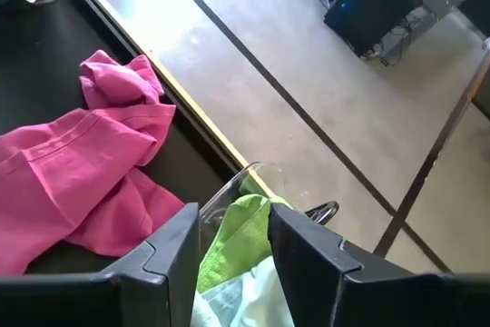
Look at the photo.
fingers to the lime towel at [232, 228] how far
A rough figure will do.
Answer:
about 24 centimetres
